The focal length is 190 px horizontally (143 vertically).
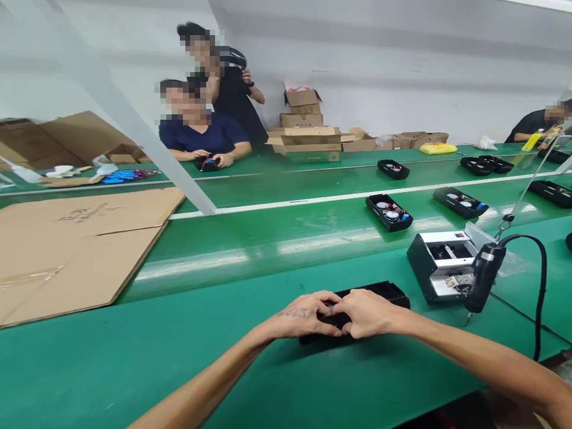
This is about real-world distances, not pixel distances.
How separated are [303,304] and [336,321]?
0.079 m

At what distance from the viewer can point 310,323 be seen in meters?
0.329

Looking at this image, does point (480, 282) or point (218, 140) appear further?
point (218, 140)

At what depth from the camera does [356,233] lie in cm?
64.1

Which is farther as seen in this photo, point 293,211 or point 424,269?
point 293,211

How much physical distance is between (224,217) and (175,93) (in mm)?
1087

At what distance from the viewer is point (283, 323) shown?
328 millimetres

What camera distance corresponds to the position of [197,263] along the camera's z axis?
69.7cm

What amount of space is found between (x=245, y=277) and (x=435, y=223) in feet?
2.251

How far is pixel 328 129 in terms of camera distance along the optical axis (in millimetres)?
1304

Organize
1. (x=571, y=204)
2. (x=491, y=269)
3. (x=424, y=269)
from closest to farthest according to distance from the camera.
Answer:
(x=491, y=269) < (x=424, y=269) < (x=571, y=204)

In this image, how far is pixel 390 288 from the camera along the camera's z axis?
0.380 metres

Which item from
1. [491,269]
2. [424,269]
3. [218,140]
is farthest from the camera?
[218,140]

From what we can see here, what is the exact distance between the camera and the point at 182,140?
5.093 ft

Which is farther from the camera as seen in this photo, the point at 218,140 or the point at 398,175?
the point at 218,140

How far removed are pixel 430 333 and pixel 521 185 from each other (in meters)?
1.183

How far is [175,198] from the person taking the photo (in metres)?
1.585

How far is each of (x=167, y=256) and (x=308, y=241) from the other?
1.417 ft

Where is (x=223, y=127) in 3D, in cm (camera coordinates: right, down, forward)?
(-38.9, -79.8, 154.2)

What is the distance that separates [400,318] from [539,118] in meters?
2.662

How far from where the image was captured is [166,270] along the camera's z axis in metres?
0.712

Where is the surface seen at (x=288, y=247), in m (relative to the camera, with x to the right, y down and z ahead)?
(0.013, 0.143, 0.664)

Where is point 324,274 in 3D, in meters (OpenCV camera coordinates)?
(0.105, 0.225, 0.527)
